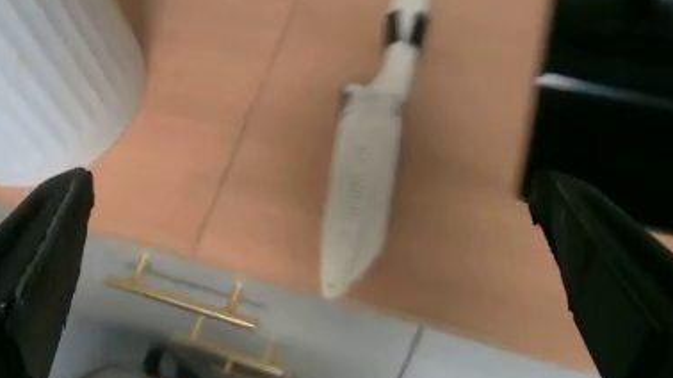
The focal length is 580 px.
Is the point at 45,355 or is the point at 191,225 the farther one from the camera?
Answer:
the point at 191,225
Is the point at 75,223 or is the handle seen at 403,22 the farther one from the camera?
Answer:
the handle seen at 403,22
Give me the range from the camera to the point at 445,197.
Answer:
about 38.4 cm
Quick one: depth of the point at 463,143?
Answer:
about 40.0 cm
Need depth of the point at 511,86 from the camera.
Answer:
about 41.8 cm
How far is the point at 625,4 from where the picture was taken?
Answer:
about 44.0 cm
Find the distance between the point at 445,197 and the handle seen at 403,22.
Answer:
about 13.4 cm
